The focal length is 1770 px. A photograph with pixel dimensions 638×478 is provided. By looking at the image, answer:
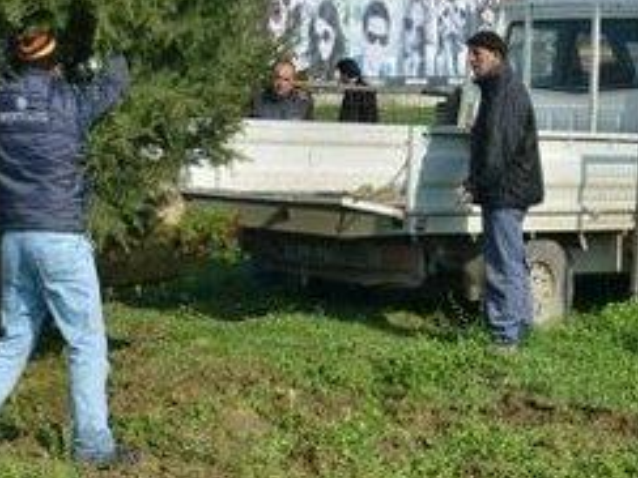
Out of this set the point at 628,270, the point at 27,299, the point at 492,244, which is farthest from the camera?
the point at 628,270

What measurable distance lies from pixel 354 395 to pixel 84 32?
6.74 ft

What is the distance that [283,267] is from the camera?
11.2 m

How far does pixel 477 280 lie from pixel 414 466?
3.68m

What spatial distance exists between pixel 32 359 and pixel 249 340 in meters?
1.27

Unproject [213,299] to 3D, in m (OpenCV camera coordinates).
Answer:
(-0.71, 0.40, 11.88)

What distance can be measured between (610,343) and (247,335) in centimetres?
201

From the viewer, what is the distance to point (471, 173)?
32.9 ft

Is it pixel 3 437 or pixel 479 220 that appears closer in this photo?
pixel 3 437

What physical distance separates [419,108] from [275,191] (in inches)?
152

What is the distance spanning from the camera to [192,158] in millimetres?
8767

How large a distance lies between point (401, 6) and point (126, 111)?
36.6 m

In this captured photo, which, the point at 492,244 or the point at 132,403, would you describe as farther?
the point at 492,244

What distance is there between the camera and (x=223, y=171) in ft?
34.5

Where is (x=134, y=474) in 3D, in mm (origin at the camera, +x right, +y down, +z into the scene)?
(-735, 936, 7085)

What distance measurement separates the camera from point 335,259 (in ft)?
35.5

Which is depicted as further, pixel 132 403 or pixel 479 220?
pixel 479 220

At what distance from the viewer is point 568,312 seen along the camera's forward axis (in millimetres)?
11298

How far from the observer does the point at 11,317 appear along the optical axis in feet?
24.7

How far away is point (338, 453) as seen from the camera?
7.22m

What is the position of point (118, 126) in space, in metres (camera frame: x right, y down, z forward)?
(-0.92, -0.52, 8.12)

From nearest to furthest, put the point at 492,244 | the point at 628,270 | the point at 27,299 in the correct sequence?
the point at 27,299 < the point at 492,244 < the point at 628,270

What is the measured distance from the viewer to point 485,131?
988 cm
